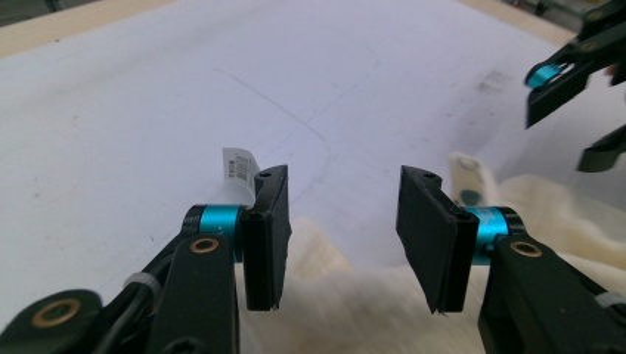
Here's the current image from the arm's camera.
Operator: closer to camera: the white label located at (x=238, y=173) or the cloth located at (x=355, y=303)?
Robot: the cloth
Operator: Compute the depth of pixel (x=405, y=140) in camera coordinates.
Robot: 0.246 m
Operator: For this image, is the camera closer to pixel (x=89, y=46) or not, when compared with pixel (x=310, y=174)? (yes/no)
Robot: no
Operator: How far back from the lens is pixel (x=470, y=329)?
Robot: 0.166 m
